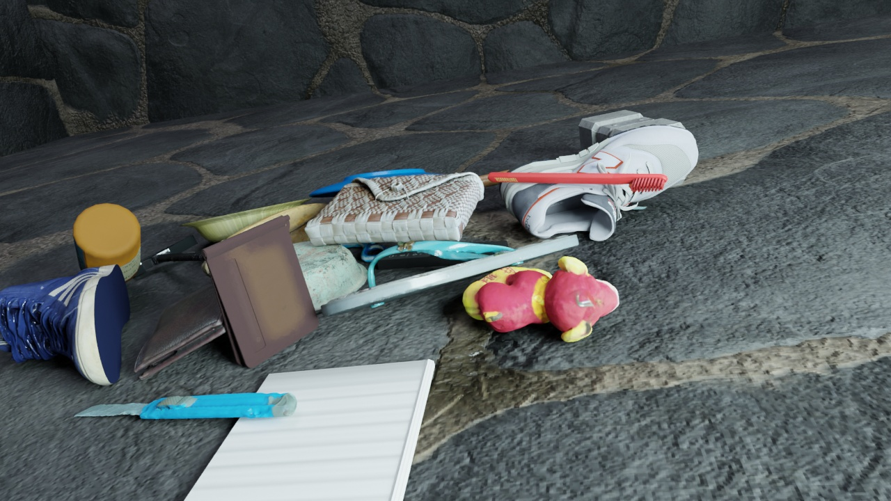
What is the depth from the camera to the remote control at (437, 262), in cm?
73.4
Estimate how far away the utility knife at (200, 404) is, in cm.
50.5
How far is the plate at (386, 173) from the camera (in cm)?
94.7
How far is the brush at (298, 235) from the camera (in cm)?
82.1
